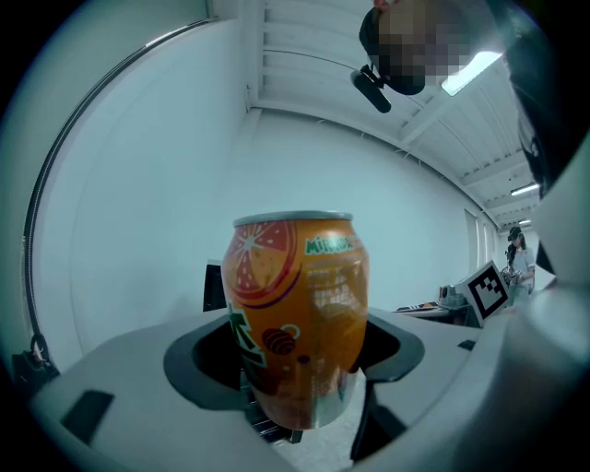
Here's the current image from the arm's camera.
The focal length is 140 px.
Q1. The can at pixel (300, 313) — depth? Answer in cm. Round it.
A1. 6

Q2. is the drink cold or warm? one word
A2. Unknown

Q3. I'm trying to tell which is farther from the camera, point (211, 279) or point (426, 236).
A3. point (426, 236)

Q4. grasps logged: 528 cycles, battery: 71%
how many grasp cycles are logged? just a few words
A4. 528 cycles

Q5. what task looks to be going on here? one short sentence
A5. The gripper seems to be grasping or holding an orange drink can.

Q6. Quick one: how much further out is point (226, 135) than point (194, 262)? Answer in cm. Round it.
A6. 16

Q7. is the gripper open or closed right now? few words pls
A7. Partly open, around something

